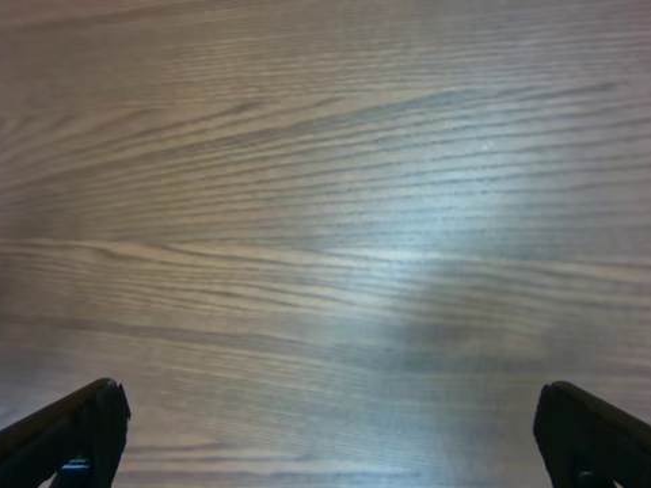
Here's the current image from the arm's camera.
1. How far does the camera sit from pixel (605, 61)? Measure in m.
Roughly 0.295 m from the viewpoint.
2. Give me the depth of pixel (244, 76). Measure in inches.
Maybe 14.4 in.
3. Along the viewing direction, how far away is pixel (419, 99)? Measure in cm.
About 32.8 cm.
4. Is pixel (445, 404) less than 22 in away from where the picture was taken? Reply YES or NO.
YES
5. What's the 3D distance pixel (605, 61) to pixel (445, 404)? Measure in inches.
The distance is about 10.4 in.
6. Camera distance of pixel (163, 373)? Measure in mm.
Maybe 383 mm.
